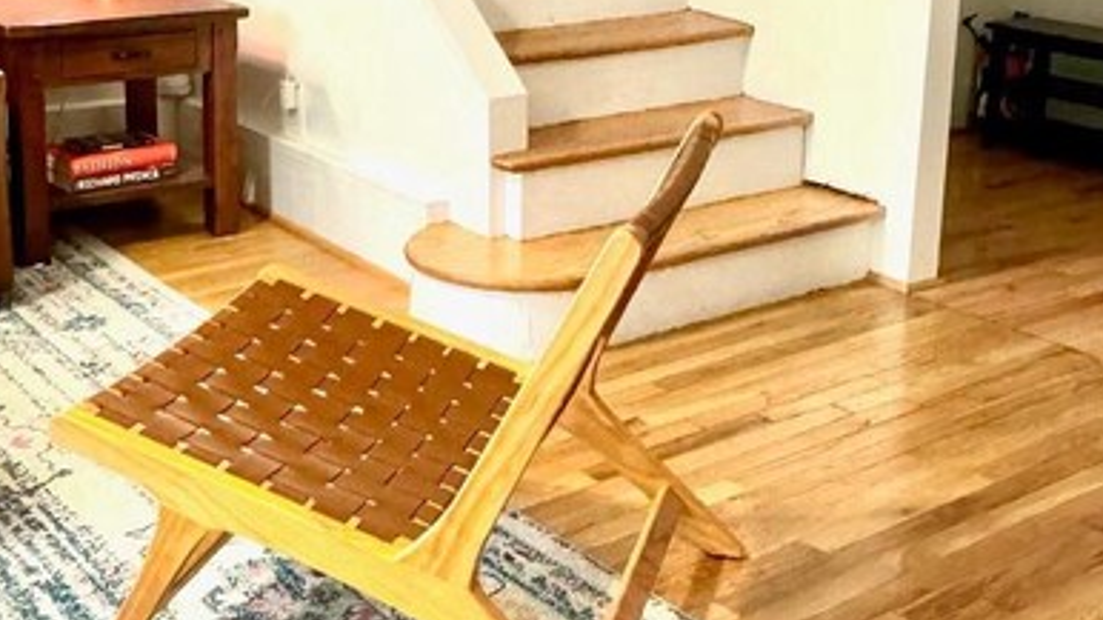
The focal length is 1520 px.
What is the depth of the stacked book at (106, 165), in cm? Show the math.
Edge pixels: (48, 168), (178, 164)
Physical span ≈ 32.1 cm
Span in the image = √((178 − 48)² + (168 − 164)²) = 130 px
Distance from the camera = focal length × physical span ÷ span in the image = 1520 × 32.1 ÷ 130 = 375.3 cm
